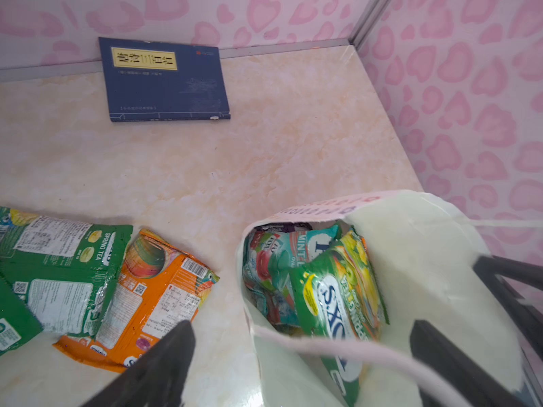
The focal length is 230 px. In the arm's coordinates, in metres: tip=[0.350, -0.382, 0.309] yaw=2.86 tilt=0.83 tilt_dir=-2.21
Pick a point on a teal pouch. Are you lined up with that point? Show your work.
Teal pouch: at (276, 268)
Spot straight below the gripper: (230, 293)
Offset right in the picture ≈ 0.040 m
Offset up in the picture ≈ 0.031 m
Picture right, in the arm's axes = (cos(yaw), sin(yaw)) = (cos(2.86), sin(2.86)) = (-0.961, 0.278)
Picture up, in the arm's axes = (-sin(yaw), cos(yaw)) = (-0.278, -0.961)
Move = offset right × picture right + offset up × picture up = 0.040 × (-0.961, 0.278) + 0.031 × (-0.278, -0.961) = (-0.047, -0.019) m
New position = tip + move = (0.350, -0.382) + (-0.047, -0.019) = (0.303, -0.401) m
Distance to move = √((-0.047)² + (-0.019)²) = 0.051 m
Lined up (within 0.02 m)? 0.051 ≥ 0.02, so no
